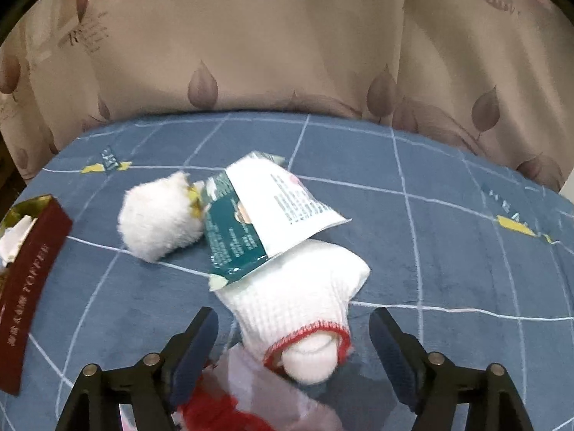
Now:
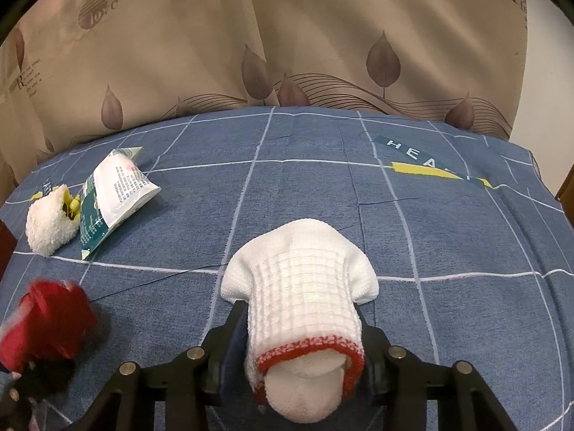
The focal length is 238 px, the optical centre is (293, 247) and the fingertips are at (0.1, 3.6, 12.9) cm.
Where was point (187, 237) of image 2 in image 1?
[376, 270]
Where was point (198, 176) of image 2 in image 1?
[355, 198]
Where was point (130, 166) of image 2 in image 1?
[294, 179]
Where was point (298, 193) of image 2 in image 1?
[450, 239]
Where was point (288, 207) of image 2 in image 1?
[448, 252]
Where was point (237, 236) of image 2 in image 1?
[423, 275]
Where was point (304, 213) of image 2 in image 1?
[460, 261]
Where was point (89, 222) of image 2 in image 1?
[229, 237]
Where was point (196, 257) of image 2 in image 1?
[392, 292]
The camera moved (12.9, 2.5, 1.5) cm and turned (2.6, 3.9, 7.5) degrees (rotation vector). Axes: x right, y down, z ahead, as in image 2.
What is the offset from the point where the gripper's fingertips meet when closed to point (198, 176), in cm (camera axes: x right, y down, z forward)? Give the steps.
Match in image 1: (355, 198)
Lens distortion: too large to triangulate
Depth: about 20.6 cm
Right of the camera: about -9.0 cm
Down from the camera: about -6.8 cm
Offset = (right, down, depth) - fingertips = (-9.0, -6.8, 20.6) - (0.1, 3.6, 12.9) = (-9.1, -10.4, 7.7) cm
Would closing now pinch that exact spot? no
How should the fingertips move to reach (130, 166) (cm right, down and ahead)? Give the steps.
Match in image 1: (294, 179)
Lens distortion: too large to triangulate
Depth: about 16.8 cm
Right of the camera: about -14.5 cm
Down from the camera: about -7.2 cm
Offset = (right, down, depth) - fingertips = (-14.5, -7.2, 16.8) - (0.1, 3.6, 12.9) = (-14.6, -10.8, 3.9) cm
Would closing now pinch that exact spot? no
